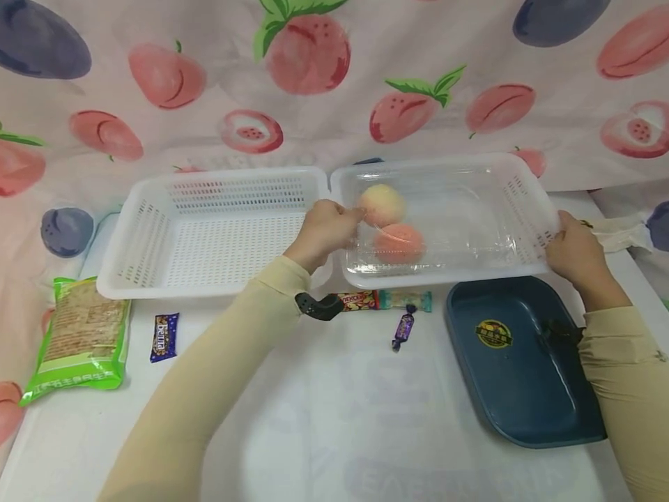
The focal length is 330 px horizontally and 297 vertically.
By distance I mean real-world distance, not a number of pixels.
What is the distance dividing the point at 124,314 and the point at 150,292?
2.39 inches

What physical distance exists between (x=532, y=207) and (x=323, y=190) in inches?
14.06

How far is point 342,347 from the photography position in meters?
0.526

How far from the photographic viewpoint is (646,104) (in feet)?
1.605

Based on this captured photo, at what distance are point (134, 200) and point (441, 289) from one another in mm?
558

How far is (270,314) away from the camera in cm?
35.9

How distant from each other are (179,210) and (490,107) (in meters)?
0.583

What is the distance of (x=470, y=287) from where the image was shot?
0.565m

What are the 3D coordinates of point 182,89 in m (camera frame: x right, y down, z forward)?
(-0.200, -0.235, 0.440)

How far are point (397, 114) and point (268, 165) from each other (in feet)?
0.800

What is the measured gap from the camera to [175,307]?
1.892ft

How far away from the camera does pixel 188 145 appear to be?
1.816 feet

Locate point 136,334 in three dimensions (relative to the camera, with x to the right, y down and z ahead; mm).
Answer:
(-326, 153, 547)

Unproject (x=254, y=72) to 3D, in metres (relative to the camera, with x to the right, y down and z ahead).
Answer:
(-0.105, -0.258, 0.438)

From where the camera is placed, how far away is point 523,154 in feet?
2.000

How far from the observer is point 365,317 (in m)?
0.547

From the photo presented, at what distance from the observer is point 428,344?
524 millimetres

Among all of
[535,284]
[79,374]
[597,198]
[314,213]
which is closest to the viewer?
[314,213]

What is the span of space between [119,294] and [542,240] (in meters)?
0.668

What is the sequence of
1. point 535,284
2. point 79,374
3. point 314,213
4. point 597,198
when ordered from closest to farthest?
1. point 314,213
2. point 79,374
3. point 535,284
4. point 597,198

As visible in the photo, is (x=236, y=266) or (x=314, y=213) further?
(x=236, y=266)

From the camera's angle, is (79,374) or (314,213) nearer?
(314,213)
